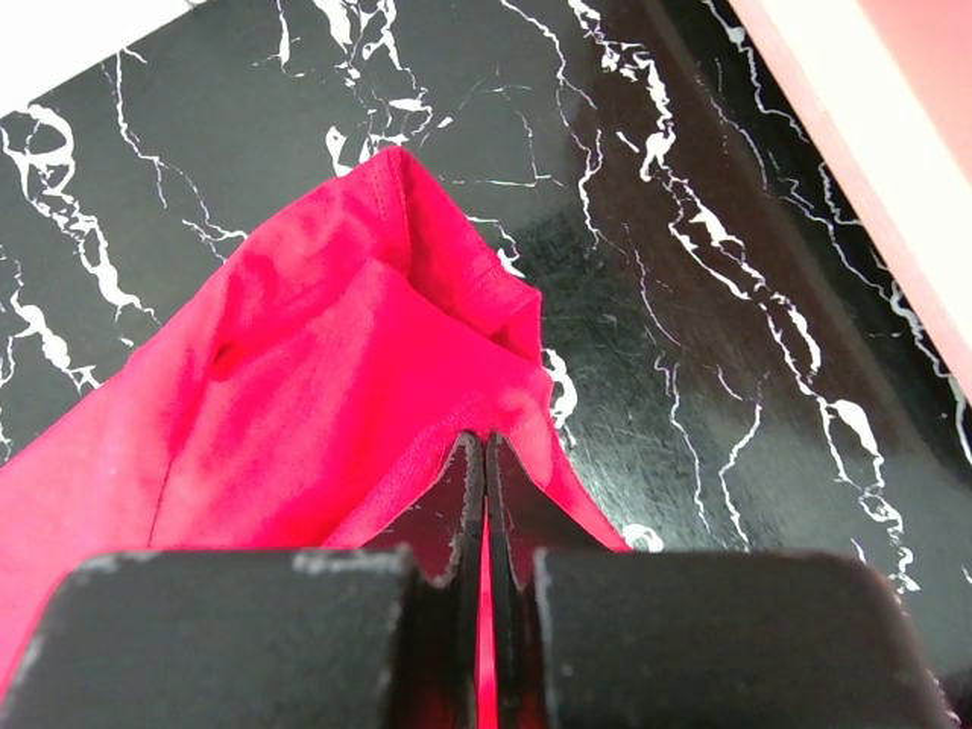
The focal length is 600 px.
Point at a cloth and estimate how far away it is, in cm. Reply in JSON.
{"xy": [306, 395], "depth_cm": 22.0}
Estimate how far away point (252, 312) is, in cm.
21.7
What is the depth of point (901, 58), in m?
0.215
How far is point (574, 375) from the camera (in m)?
0.239
